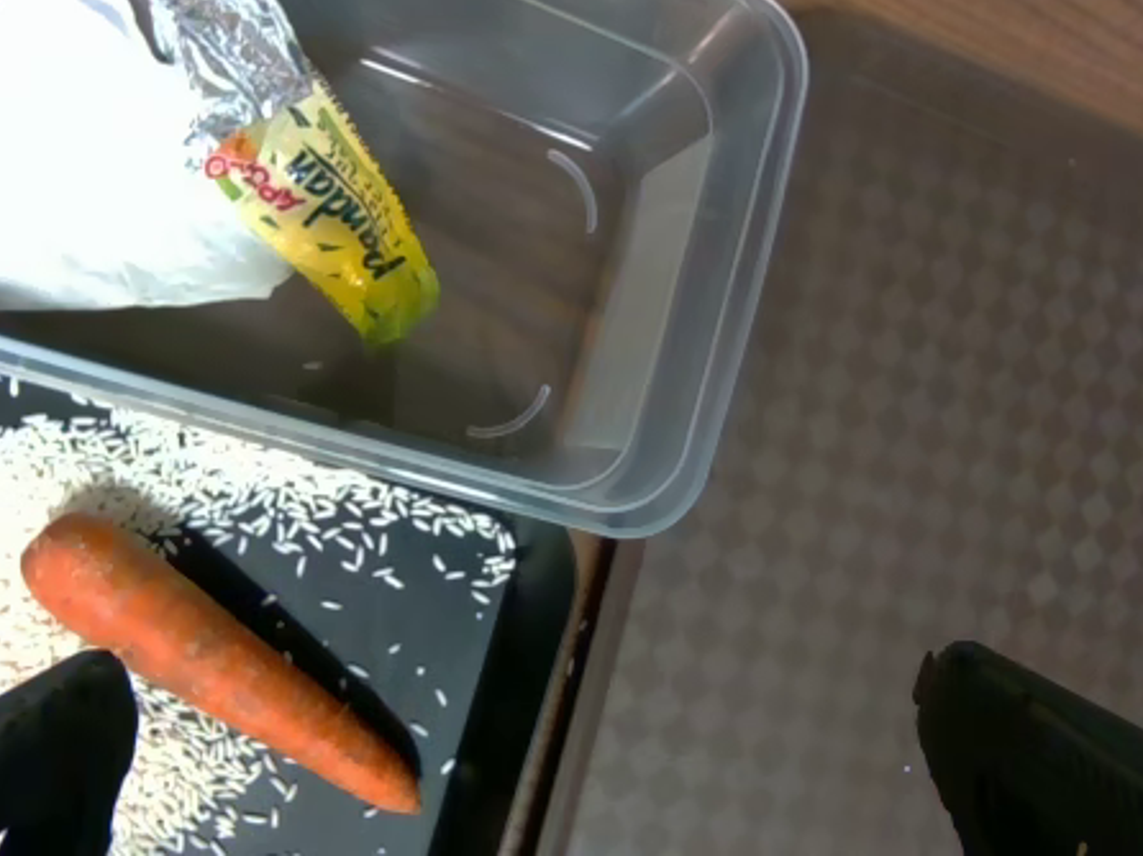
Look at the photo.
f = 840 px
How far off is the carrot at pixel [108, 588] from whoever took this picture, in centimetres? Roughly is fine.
22 centimetres.
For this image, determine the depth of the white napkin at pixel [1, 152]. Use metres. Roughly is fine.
0.23 metres.
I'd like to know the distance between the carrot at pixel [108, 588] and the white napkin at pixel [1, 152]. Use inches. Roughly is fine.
5 inches.
